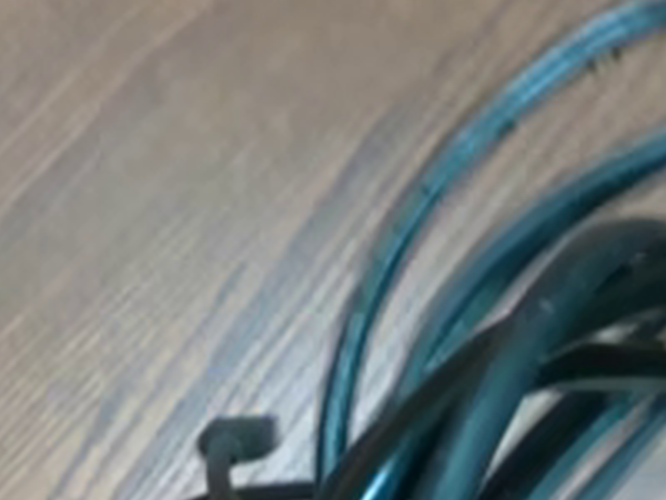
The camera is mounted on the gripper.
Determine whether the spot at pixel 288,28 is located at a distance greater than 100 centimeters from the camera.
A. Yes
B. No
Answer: B
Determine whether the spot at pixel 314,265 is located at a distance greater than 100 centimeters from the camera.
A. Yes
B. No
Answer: B
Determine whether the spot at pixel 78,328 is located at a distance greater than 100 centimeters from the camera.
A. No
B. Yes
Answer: A
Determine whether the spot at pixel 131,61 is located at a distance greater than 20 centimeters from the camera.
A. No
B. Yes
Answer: B
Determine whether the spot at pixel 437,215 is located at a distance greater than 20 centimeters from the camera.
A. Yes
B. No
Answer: A
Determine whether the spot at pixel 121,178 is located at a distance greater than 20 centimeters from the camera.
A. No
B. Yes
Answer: B
